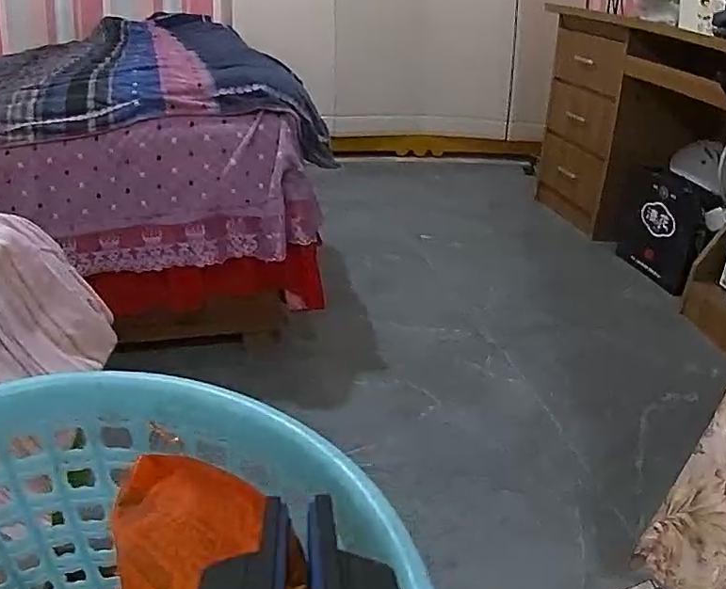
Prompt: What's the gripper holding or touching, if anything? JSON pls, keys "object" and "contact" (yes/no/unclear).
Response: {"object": "orange, fabric-like item in the basket", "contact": "unclear"}

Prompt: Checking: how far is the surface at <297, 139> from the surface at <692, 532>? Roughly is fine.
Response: Roughly 82 cm in a straight line.

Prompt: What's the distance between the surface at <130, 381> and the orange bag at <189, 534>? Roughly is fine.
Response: Around 10 cm, point to point.

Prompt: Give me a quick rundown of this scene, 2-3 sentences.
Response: It's a bedroom with a grey floor that has pale scuffs and lines on it. A bed with layered pink, red and plaid covers is on the left, and a wooden desk with three drawers is on the right with a black printed bag or box under it. In the foreground there's a light blue plastic basket with something orange in it, and the dark gripper tips show at the bottom edge.

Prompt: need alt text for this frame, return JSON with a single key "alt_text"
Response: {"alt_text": "Wrist-camera view of a bedroom with a light blue plastic basket in front, a bed on the left and a wooden desk on the right"}

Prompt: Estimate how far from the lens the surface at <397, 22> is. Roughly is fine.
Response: 221 cm.

